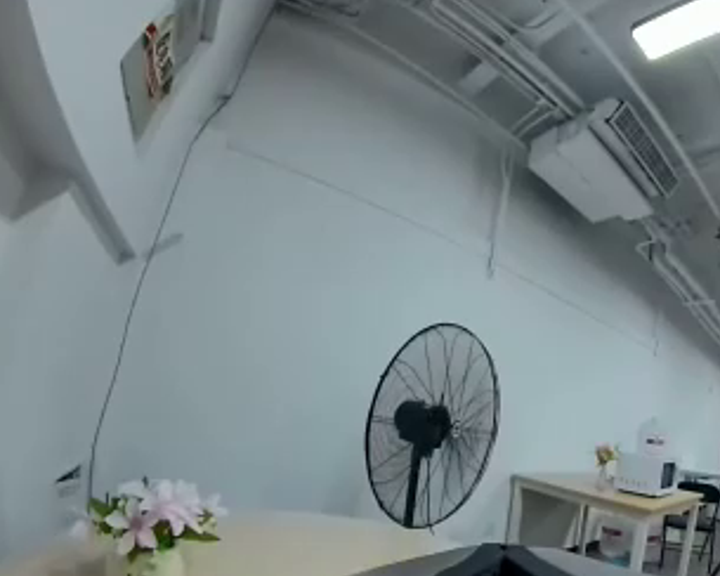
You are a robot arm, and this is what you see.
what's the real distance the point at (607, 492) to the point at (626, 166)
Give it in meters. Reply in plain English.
Straight line: 2.31 meters.

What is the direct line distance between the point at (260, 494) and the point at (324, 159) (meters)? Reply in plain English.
Approximately 1.75 meters.

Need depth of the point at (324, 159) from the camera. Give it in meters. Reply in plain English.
Roughly 2.07 meters.

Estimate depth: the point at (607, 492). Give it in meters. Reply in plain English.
Looks like 1.54 meters.

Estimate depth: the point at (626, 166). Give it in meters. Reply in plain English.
2.07 meters.

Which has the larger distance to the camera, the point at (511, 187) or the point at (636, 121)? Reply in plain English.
Looks like the point at (511, 187).

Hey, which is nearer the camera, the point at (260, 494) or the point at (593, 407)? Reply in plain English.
The closer one is the point at (260, 494).

